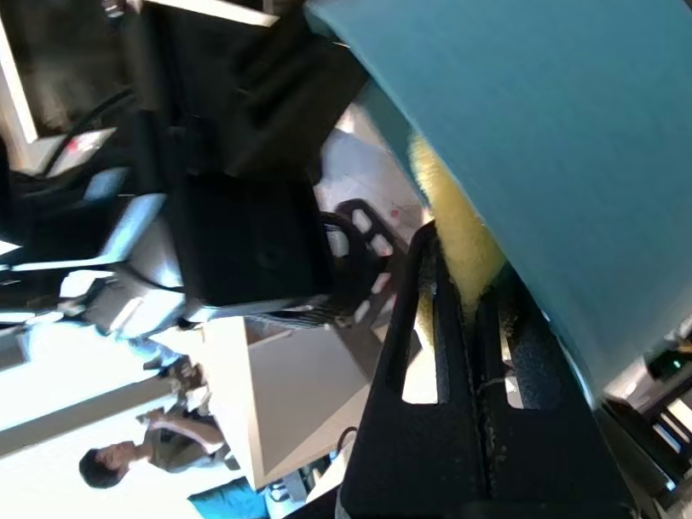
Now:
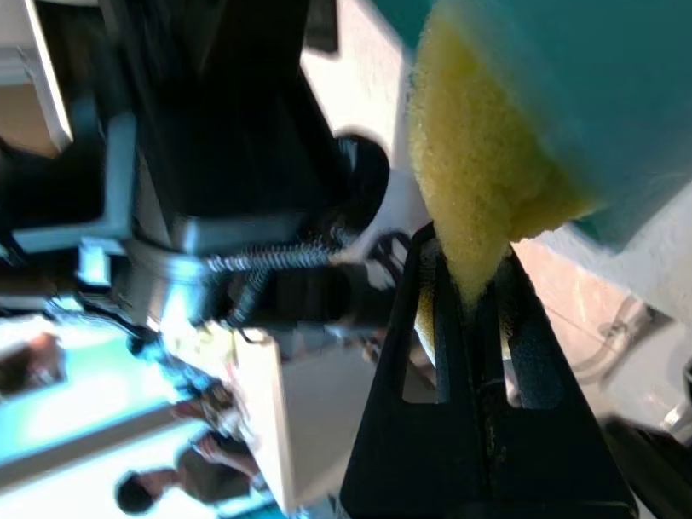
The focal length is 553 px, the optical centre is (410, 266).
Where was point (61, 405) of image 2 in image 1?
[23, 385]
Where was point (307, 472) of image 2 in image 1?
[276, 449]
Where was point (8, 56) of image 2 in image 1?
out of view
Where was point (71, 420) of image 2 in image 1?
[36, 401]
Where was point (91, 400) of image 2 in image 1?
[53, 379]
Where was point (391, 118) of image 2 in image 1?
hidden
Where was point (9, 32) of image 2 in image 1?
out of view
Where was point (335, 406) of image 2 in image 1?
[304, 382]
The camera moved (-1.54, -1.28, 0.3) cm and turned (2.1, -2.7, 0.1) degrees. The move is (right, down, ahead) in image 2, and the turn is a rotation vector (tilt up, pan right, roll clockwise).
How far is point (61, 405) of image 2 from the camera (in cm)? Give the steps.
Same point in image 1: (23, 385)
Lens distortion: small
Without the rotation = (23, 385) rotated by (-2.1, 2.7, -0.1) degrees = (58, 403)
Parallax in x = 58 - 61 = -3 px, too small to triangulate
Estimated depth ≈ 429.9 cm
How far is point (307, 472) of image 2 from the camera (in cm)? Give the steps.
Same point in image 1: (276, 449)
Lens distortion: small
Without the rotation = (276, 449) rotated by (-2.1, 2.7, -0.1) degrees = (302, 470)
Parallax in x = 302 - 307 = -5 px, too small to triangulate
Estimated depth ≈ 177.0 cm
